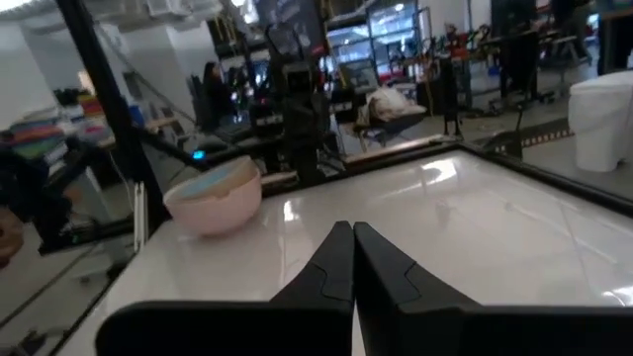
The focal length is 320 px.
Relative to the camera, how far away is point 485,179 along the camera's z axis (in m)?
0.58

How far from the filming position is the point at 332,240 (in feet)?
0.29

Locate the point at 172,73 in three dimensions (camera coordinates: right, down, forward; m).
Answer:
(-1.905, -1.389, 4.203)

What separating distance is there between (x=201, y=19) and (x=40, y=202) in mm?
4170

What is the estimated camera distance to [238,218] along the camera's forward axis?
58.0 centimetres

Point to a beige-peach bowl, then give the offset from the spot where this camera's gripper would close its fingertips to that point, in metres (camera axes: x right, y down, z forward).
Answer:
(214, 201), offset (-0.184, 0.018, 0.430)

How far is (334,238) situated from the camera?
0.298ft

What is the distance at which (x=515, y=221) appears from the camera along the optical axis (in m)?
0.43

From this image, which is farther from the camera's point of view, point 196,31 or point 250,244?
point 196,31

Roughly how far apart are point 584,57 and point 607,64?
0.54 m

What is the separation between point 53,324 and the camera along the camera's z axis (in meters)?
0.44

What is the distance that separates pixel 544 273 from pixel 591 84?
8.464 ft

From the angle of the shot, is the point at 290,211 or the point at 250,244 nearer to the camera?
the point at 250,244

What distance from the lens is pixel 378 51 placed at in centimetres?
453.9

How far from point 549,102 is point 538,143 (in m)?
1.41

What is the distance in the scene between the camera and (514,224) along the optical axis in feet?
1.40

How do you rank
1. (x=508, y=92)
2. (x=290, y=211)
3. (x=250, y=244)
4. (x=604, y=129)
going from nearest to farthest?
(x=250, y=244) → (x=290, y=211) → (x=604, y=129) → (x=508, y=92)

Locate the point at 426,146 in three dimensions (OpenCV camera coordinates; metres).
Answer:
(0.280, -0.084, 0.827)
